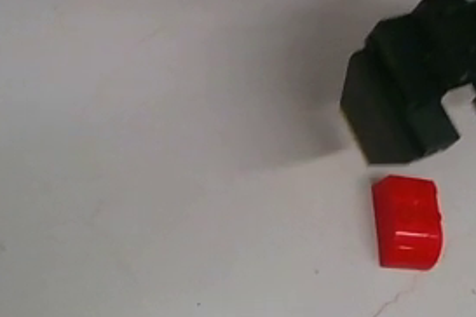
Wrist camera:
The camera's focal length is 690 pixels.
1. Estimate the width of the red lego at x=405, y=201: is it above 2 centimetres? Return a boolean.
true
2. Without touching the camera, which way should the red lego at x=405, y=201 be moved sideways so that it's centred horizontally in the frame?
left
